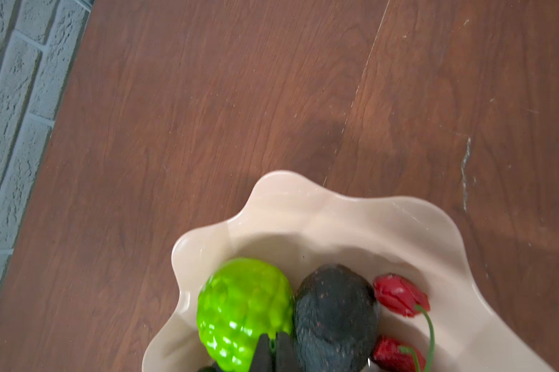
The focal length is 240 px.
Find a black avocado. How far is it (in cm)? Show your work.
Location: (335, 308)
Edges: (293, 331), (376, 331)
Apparent size = 376 - 293 = 83 px
Real size ≈ 5.3 cm
Depth = focal length · real size / apparent size = 240 · 5.3 / 83 = 15.3 cm
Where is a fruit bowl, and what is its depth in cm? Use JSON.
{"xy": [299, 226], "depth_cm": 19.3}
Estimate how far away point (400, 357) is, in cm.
15.3
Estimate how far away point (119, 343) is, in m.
0.31
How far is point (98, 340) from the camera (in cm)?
32.6
